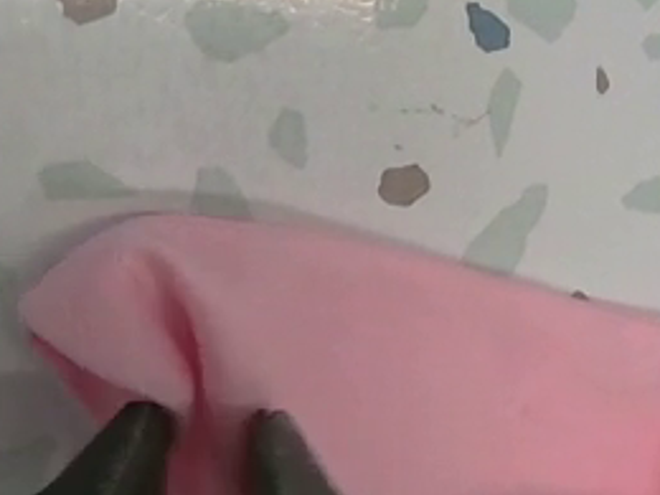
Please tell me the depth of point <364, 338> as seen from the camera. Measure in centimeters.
Close to 17.6 centimeters.
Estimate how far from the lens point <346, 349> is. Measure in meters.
About 0.174 meters from the camera.
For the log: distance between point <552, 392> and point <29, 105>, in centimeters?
Estimated: 11.6 centimeters.
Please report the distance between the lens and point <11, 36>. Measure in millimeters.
Point <11, 36> sits about 144 millimeters away.
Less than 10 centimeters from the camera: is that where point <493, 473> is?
Nope.
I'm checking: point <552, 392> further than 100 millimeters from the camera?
Yep.
